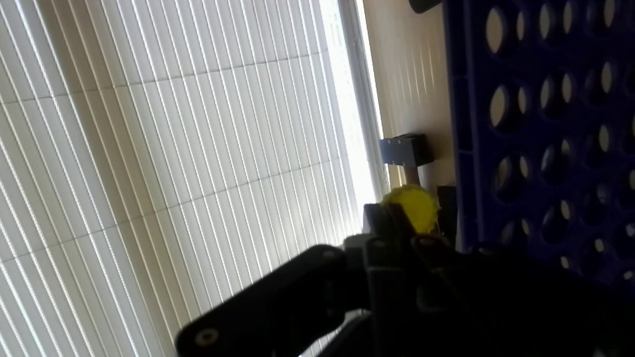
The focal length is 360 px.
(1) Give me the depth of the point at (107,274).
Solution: 61.5 centimeters.
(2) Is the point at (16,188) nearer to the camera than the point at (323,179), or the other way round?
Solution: The point at (16,188).
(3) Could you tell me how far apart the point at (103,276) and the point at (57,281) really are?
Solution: 6.4 centimeters.
